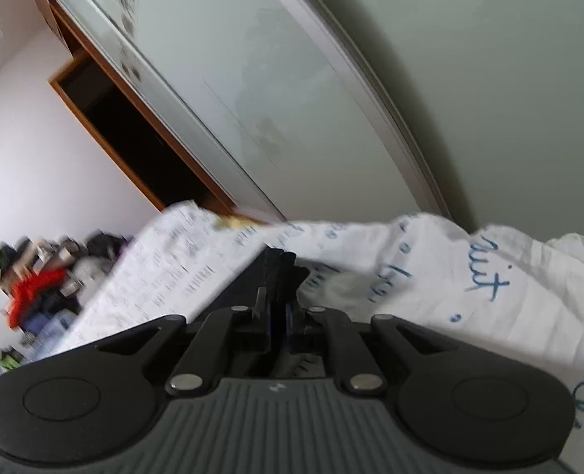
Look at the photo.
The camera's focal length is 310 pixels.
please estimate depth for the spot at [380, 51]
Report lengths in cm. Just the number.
31.0
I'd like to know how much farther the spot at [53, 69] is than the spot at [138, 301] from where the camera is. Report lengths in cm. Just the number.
149.6
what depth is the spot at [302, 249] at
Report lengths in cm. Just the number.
20.4
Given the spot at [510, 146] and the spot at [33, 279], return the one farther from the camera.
spot at [33, 279]
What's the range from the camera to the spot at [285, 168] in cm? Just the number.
80.2
